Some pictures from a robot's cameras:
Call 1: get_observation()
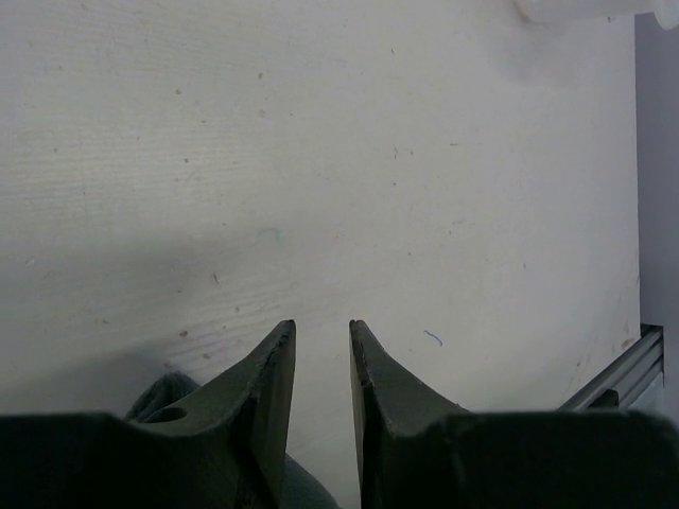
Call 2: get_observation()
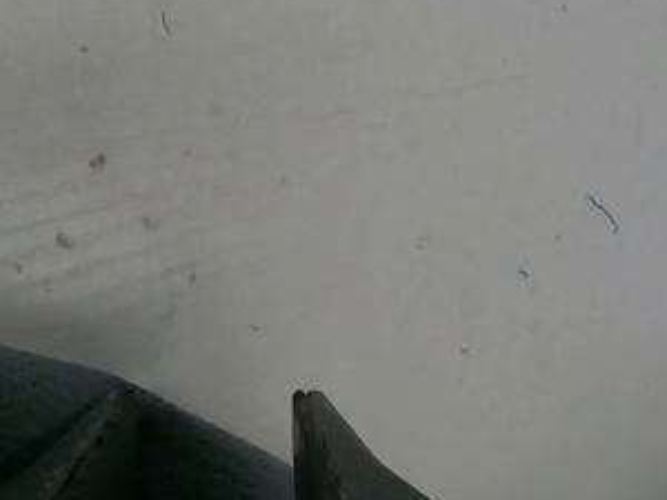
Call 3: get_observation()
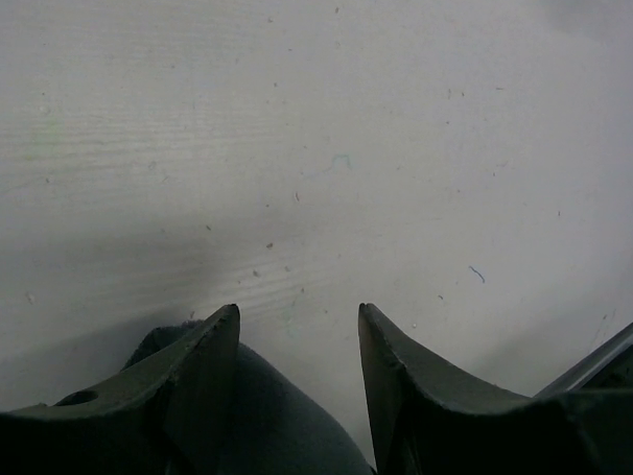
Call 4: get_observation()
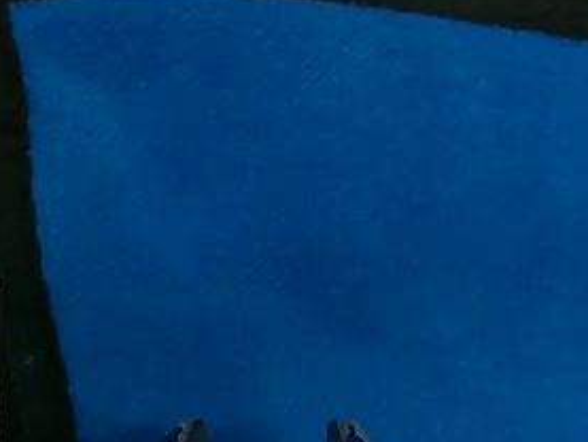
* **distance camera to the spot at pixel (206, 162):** 18.0 centimetres
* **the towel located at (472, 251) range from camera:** 20.5 centimetres
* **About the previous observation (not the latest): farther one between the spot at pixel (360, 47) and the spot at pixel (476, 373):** the spot at pixel (476, 373)
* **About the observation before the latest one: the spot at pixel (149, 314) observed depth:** 17.5 centimetres
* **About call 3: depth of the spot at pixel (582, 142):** 39.6 centimetres
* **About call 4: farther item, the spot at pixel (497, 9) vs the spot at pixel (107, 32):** the spot at pixel (497, 9)
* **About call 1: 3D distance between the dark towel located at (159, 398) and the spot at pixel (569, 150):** 43.3 centimetres
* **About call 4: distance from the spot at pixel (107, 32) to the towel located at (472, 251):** 9.9 centimetres
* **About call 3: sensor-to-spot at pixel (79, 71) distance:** 15.7 centimetres
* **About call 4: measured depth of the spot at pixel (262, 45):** 18.6 centimetres
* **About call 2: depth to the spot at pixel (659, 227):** 30.9 centimetres
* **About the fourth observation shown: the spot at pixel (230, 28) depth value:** 18.4 centimetres
